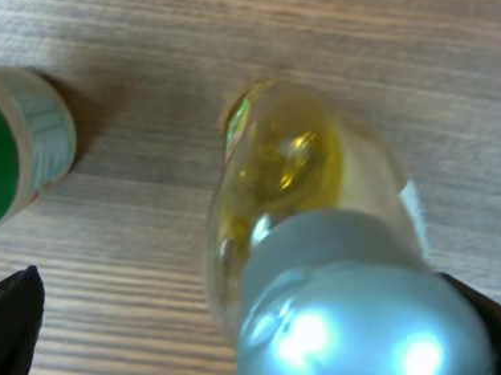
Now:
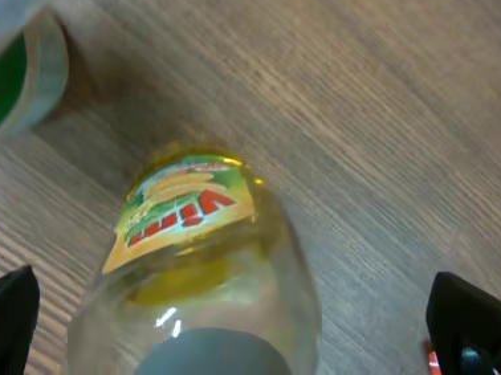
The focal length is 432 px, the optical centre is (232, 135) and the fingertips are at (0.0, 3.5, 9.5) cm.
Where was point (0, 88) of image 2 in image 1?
out of view
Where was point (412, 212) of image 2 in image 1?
[458, 35]
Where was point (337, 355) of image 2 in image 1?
[464, 215]
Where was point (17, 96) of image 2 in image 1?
[16, 149]
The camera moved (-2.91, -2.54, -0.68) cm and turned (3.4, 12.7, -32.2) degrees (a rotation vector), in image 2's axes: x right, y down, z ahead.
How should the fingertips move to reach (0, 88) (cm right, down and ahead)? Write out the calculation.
In image 1: out of view, so can't triangulate
Estimated depth ≈ 12.3 cm
Right of the camera = (x - centre x) · depth / focal length = (0 - 232) · 12.3 / 432 = -6.6 cm
Down from the camera = (y - centre y) · depth / focal length = (88 - 135) · 12.3 / 432 = -1.3 cm
Offset = (right, down, depth) - fingertips = (-6.6, -1.3, 12.3) - (0.0, 3.5, 9.5) = (-6.6, -4.8, 2.8) cm
Between the fingers? no
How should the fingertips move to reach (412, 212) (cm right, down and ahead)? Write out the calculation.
In image 1: (458, 35)
Lens distortion: small
Corrected for the turn = (458, 35) rotated by (-3.4, -12.7, 32.2) degrees = (360, 166)
Disparity in x = 360 - 412 = -52 px
Pixels from centre = 360 - 232 = 128 px
Depth = (focal length · move right - pixels from centre · move ahead) / disparity = (432 · (-2.91) - 128 · (-0.68)) / (-52) = (-1257.12 - (-87.04)) / (-52) = -1170.08 / (-52) = 22.5 cm
Right of the camera = (x - centre x) · depth / focal length = (412 - 232) · 22.5 / 432 = 9.4 cm
Down from the camera = (y - centre y) · depth / focal length = (212 - 135) · 22.5 / 432 = 4.0 cm
Offset = (right, down, depth) - fingertips = (9.4, 4.0, 22.5) - (0.0, 3.5, 9.5) = (9.4, 0.5, 13.0) cm
Between the fingers? no
